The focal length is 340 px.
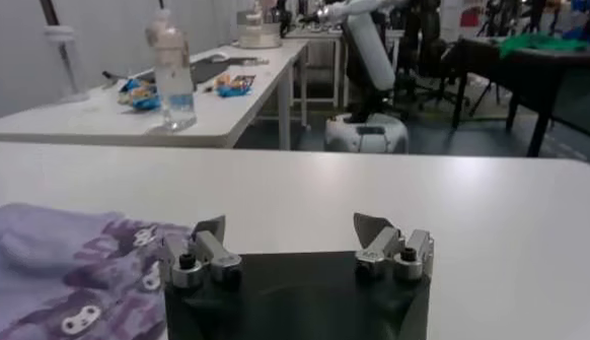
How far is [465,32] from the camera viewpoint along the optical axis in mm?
4589

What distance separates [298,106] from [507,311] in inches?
145.42

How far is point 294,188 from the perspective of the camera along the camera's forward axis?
1.522 ft

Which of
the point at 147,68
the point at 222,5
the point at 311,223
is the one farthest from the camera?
the point at 222,5

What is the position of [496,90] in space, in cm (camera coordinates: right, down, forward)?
(230.8, -90.6, 380.6)

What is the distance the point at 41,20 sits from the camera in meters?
1.765

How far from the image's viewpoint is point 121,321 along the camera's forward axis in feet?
0.862

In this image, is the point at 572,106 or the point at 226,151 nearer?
the point at 226,151

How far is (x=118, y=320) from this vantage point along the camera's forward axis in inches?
10.38

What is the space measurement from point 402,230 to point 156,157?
414 mm

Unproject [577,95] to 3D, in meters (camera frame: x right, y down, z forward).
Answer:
(1.621, -0.425, 1.897)

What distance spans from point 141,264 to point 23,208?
7.92 inches

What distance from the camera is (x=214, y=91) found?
103.0 centimetres

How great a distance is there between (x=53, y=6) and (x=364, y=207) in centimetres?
217.5

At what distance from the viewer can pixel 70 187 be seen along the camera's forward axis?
18.98 inches

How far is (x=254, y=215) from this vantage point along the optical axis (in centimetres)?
40.6

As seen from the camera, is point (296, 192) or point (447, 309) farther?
point (296, 192)

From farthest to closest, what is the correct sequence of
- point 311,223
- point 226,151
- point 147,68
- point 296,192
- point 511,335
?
1. point 147,68
2. point 226,151
3. point 296,192
4. point 311,223
5. point 511,335

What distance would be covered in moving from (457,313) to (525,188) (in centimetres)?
27.0

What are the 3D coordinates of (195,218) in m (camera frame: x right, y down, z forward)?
(-0.119, 0.058, 0.402)

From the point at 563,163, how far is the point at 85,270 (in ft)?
2.132

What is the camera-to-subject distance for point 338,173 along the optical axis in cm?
50.2

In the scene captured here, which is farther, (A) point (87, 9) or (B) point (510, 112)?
(B) point (510, 112)
